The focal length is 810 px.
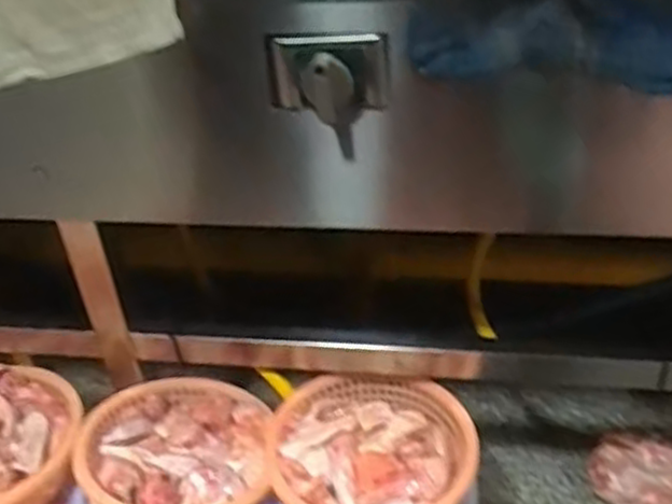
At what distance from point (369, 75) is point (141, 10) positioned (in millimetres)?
175

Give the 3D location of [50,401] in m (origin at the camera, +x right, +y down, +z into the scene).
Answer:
(-0.319, 0.166, 0.915)

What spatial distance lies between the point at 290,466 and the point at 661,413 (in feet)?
2.032

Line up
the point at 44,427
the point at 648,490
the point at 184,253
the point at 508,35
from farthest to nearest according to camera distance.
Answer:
the point at 184,253 > the point at 648,490 > the point at 44,427 > the point at 508,35

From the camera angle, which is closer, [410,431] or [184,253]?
[410,431]

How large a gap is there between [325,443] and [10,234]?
725mm

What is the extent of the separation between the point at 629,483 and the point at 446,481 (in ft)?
1.183

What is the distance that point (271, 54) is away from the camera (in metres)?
0.635

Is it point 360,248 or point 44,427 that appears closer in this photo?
point 44,427

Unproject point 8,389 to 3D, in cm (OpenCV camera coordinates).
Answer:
(-36.7, 15.4, 92.1)

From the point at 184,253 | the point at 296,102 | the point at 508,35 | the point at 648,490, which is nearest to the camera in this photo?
the point at 508,35

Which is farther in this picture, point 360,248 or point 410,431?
point 360,248

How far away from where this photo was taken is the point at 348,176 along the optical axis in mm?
1068

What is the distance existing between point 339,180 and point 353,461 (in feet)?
1.312

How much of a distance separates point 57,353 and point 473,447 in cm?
47.9

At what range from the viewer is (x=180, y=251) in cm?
115.6

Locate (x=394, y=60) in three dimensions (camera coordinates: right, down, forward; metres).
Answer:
(0.047, -0.154, 0.655)

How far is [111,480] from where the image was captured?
796 millimetres

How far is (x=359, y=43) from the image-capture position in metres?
0.610

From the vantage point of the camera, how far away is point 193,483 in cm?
80.4

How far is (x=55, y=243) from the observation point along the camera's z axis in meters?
1.303

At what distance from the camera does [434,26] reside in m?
0.581

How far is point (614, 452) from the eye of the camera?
1031 millimetres
